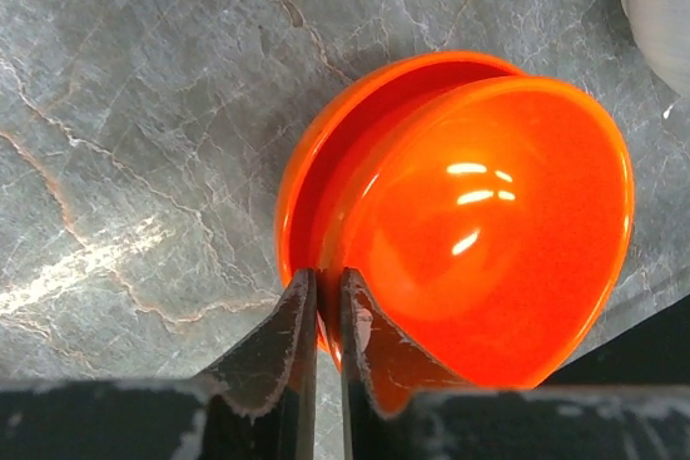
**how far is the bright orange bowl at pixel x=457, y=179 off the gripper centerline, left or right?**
Right: 4.4 centimetres

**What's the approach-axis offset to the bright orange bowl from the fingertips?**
4.4 centimetres

